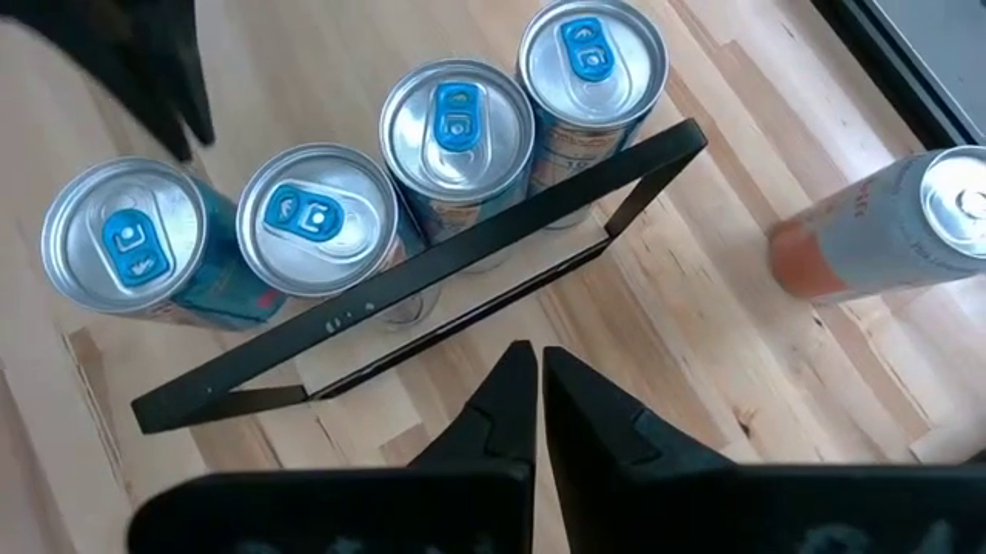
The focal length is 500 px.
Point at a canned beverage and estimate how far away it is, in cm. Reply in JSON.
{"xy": [891, 236], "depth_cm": 23.9}
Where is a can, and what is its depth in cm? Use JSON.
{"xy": [593, 51], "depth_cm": 17.3}
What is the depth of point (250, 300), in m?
0.197
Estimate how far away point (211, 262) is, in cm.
16.3
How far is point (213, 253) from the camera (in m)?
0.163
